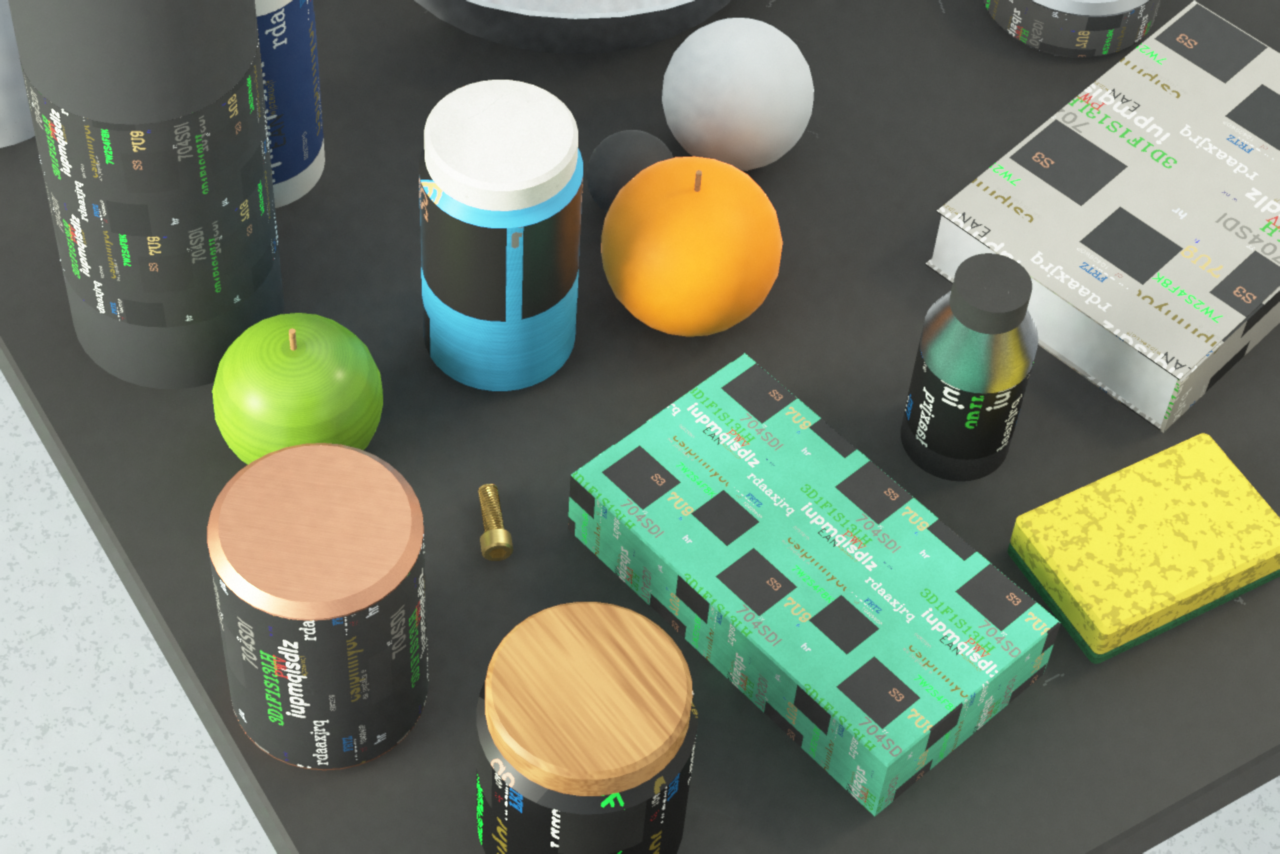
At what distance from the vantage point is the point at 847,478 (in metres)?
0.970

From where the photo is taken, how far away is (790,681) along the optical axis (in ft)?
3.007

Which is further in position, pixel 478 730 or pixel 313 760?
pixel 313 760

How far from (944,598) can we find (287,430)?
25.8cm

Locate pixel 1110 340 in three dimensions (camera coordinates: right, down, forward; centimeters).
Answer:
(19.4, -3.6, 103.3)

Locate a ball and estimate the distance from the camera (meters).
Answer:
(738, 93), 1.068 meters

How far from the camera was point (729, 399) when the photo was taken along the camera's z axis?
99.1 cm

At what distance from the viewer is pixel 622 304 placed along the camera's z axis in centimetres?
106.8

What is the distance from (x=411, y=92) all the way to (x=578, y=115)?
3.03 inches

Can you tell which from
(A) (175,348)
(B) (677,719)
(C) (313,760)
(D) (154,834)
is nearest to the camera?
(B) (677,719)

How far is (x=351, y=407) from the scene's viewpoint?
968 mm

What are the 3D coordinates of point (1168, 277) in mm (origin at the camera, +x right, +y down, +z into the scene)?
(221, -63, 1046)

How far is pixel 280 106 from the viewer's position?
41.16 inches

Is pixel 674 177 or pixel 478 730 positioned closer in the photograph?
pixel 478 730

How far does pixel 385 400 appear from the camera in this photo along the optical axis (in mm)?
1030

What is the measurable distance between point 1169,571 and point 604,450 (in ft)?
0.756

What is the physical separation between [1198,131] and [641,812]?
17.32 inches

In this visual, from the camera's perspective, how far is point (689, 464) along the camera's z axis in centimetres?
97.1
